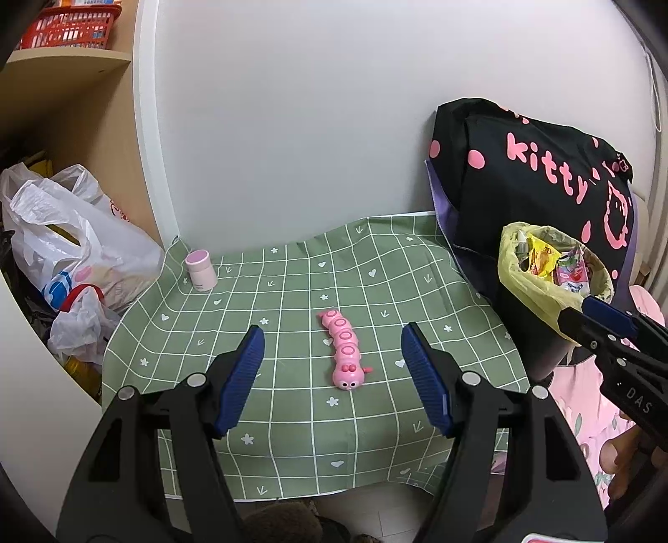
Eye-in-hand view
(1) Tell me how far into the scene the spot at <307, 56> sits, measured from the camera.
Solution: 0.340 m
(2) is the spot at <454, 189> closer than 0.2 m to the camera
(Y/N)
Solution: N
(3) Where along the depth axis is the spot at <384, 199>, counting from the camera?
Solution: 0.513 m
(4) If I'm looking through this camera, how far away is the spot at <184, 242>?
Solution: 0.477 m
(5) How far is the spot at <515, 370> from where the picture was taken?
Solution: 0.279 m
